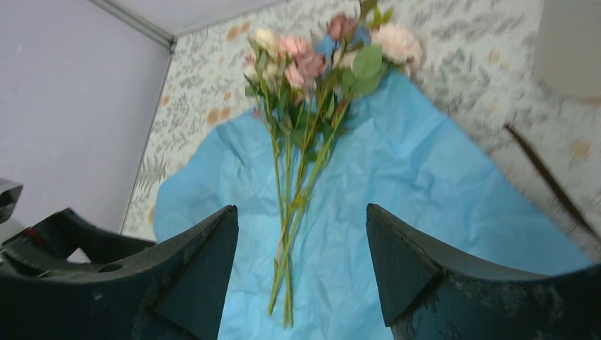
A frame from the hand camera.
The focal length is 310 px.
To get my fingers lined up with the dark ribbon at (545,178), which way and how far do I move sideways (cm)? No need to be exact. right 25
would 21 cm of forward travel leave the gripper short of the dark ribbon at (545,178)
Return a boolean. False
